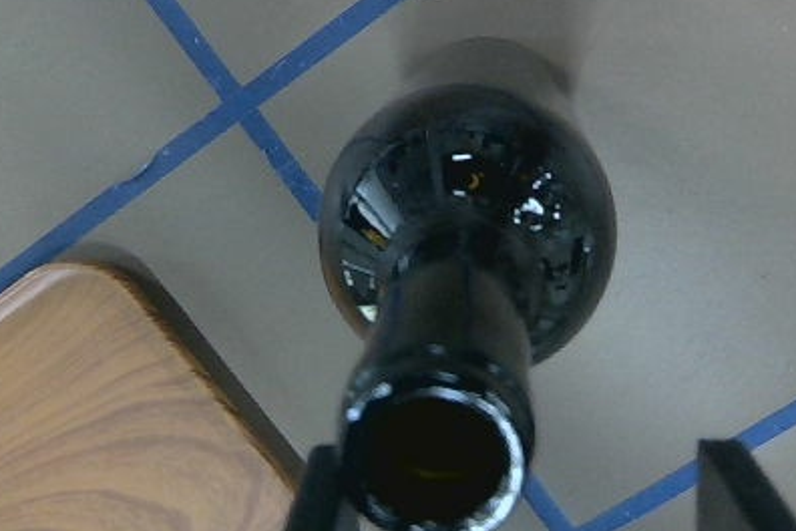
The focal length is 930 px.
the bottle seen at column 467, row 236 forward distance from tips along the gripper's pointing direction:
3.4cm
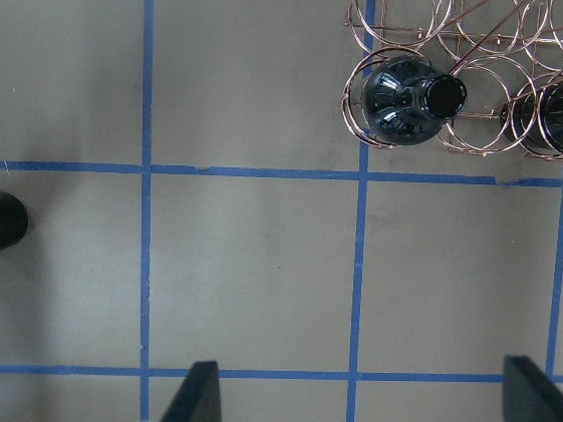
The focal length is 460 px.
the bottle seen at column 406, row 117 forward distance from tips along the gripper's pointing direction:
19.4cm
